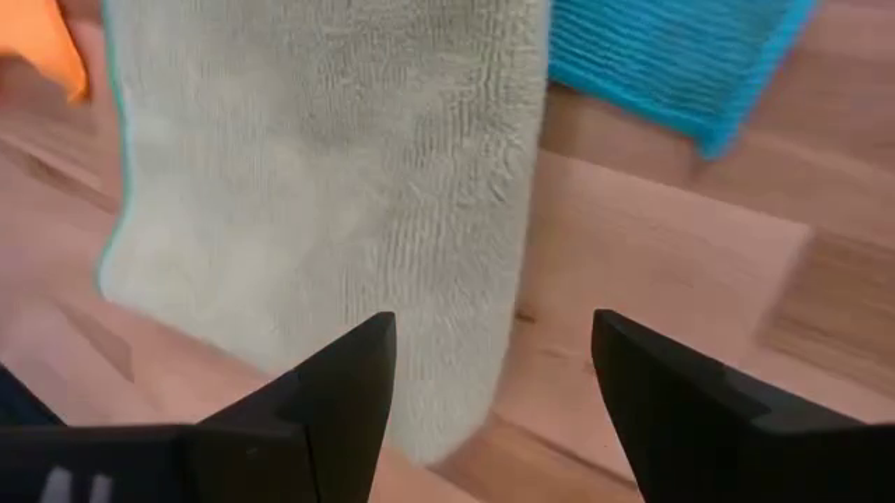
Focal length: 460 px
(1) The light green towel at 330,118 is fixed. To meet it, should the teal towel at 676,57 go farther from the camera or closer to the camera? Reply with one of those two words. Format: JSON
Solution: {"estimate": "farther"}
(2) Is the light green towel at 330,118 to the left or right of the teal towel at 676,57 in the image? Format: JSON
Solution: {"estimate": "left"}
